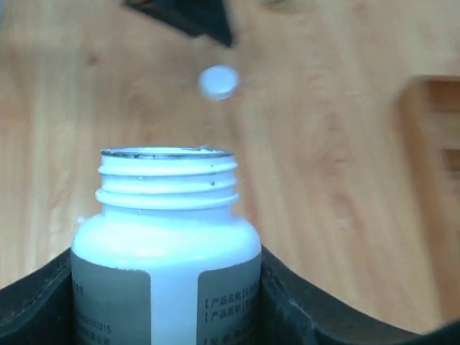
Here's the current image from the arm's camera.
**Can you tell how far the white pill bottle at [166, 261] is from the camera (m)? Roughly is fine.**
Approx. 0.09 m.

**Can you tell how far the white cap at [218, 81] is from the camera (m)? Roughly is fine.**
Approx. 0.48 m.

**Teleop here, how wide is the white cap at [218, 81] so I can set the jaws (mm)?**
Approx. 45 mm.

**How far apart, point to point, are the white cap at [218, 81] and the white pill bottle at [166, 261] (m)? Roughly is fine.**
Approx. 0.42 m.

